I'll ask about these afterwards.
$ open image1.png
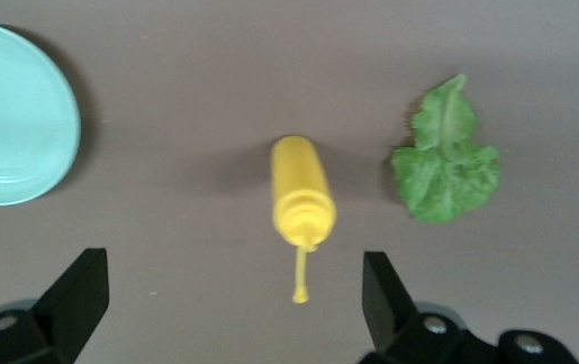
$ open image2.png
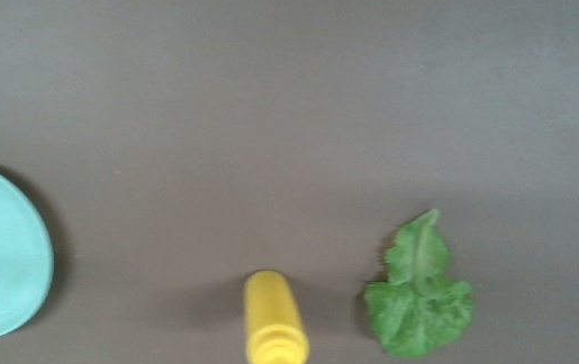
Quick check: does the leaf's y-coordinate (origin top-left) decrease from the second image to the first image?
yes
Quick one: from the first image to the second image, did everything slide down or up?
down
